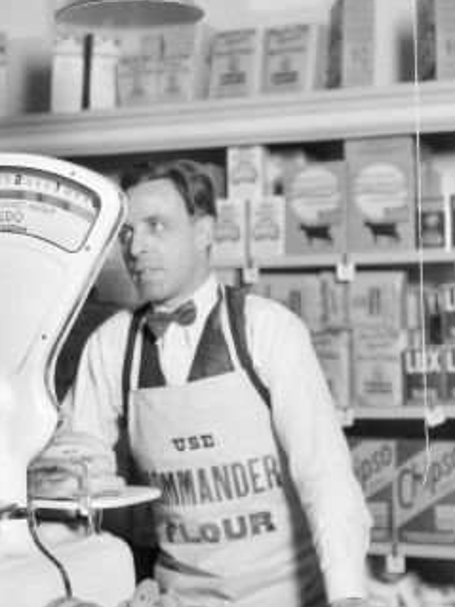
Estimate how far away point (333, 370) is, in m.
3.303
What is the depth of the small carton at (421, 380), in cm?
323.6
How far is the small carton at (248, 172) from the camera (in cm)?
339.1
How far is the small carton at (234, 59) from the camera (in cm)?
342.2
